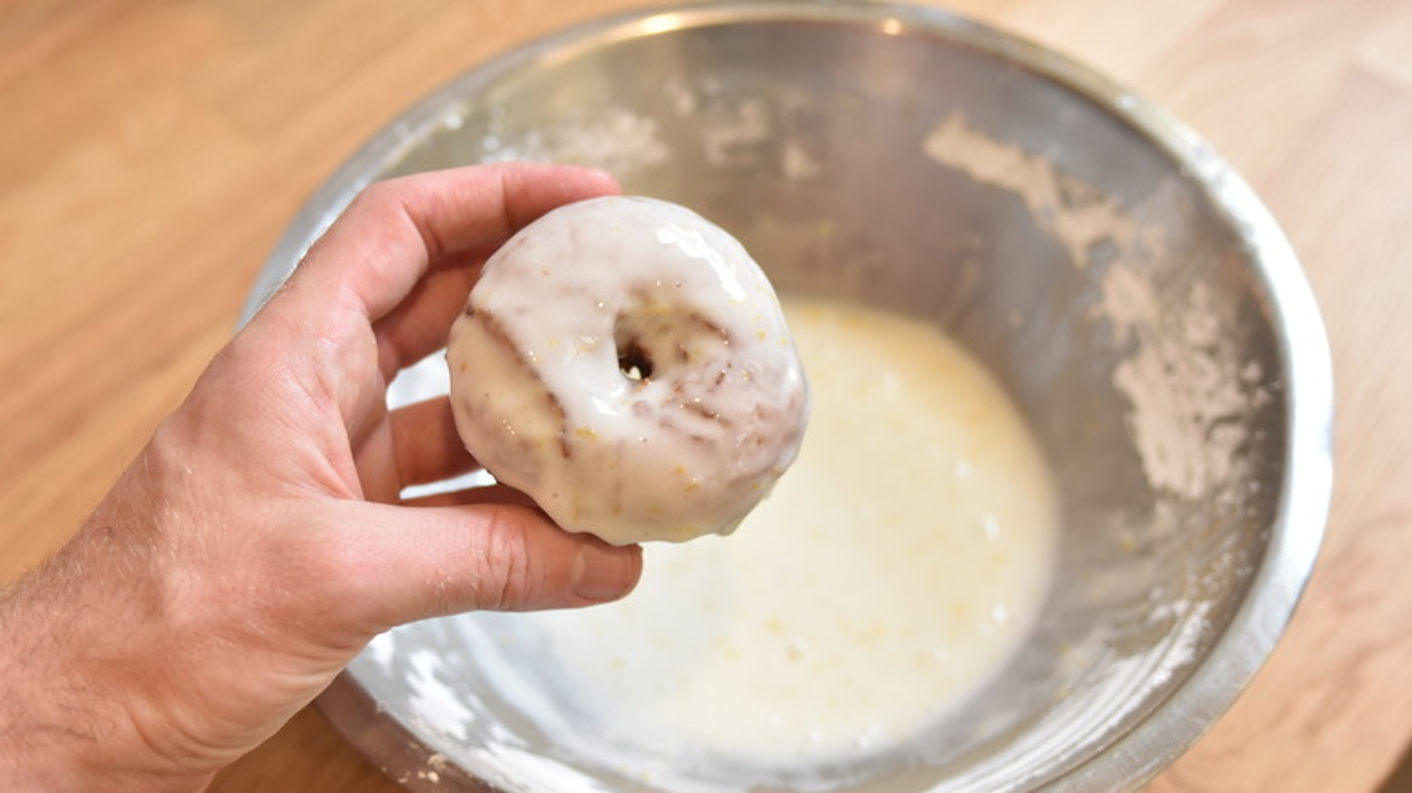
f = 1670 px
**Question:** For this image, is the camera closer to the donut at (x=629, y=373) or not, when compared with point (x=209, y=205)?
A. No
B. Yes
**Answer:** B.

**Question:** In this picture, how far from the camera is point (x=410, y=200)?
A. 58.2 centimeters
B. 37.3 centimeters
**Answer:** B.

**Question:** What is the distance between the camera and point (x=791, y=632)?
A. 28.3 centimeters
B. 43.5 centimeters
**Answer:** B.

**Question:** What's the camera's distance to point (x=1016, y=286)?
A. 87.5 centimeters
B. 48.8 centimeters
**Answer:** B.

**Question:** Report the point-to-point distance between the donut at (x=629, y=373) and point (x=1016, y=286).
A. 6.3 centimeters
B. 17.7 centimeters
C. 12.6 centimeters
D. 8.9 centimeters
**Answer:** B.

